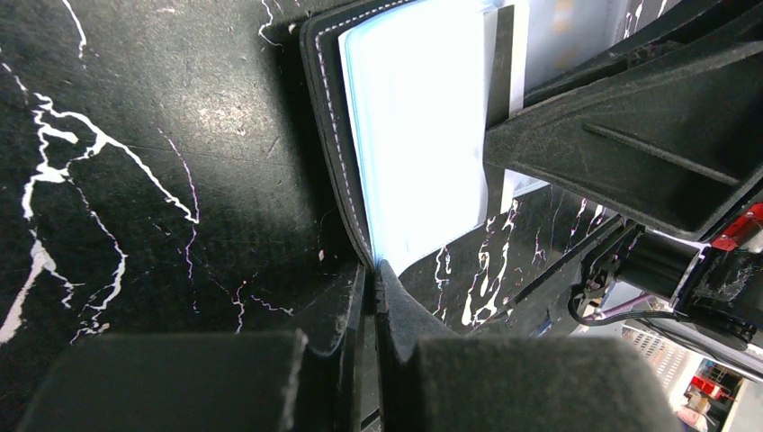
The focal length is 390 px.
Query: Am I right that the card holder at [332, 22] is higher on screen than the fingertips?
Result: yes
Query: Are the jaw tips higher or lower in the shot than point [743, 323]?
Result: higher
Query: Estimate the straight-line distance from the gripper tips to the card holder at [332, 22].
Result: 0.086 m
